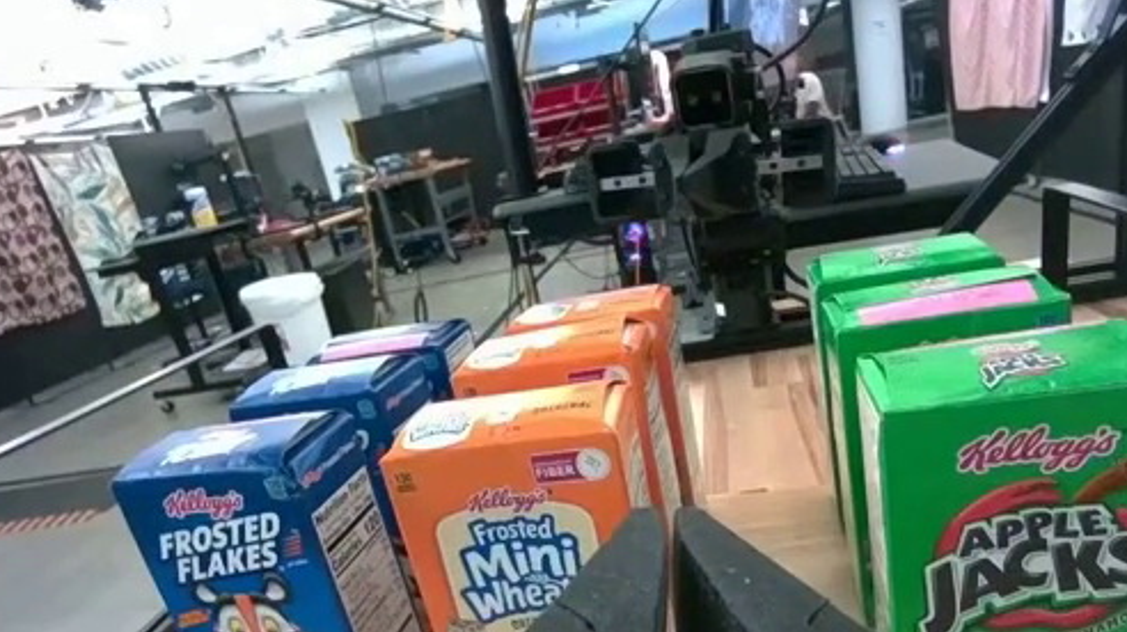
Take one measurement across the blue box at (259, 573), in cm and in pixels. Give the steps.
True size: about 8.0 cm
Opposite edges: (167, 604), (385, 533)
Apparent size = sqrt((385 - 167)^2 + (604 - 533)^2) = 229 px
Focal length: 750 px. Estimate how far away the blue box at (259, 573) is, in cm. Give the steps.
Distance = focal length * true size / apparent size = 750 * 8.0 / 229 = 26.2 cm
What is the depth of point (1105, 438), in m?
0.173
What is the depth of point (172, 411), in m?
4.341
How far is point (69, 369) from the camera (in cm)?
527.9
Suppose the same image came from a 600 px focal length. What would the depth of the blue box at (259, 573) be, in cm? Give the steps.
Distance = focal length * true size / apparent size = 600 * 8.0 / 229 = 21.0 cm
